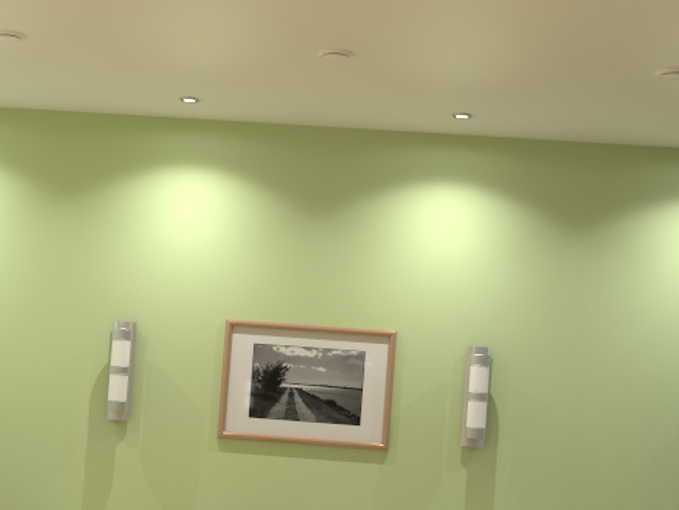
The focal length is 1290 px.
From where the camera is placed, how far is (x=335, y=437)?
7.50m

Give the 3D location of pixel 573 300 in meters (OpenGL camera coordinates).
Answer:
(1.35, -0.27, -7.63)

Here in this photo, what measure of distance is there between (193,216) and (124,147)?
0.58 meters

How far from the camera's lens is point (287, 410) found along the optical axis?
7510 mm

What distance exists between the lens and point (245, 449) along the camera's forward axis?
748 cm

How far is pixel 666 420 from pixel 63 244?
3654 millimetres

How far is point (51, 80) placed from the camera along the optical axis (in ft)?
22.9

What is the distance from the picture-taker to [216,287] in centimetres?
758

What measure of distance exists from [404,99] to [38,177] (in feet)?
7.39

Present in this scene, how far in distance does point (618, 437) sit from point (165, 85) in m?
3.26

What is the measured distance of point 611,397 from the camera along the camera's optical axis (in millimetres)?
7570

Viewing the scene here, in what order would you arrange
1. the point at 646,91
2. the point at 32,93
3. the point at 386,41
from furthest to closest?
the point at 32,93, the point at 646,91, the point at 386,41

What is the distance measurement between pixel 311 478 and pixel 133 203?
1932 millimetres

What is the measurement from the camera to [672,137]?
7503 millimetres

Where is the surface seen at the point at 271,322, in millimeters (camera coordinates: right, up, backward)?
(-396, -396, -7549)

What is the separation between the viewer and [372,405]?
7.52 meters

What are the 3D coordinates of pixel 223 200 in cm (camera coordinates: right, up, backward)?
(-68, 32, -765)

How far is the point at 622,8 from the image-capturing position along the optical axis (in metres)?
5.31

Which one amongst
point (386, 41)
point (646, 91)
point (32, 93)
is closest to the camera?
point (386, 41)

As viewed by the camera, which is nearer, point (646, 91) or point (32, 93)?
point (646, 91)

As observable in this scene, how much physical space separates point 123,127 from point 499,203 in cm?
225

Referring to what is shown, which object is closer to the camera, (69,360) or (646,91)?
(646,91)

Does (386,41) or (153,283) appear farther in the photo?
(153,283)
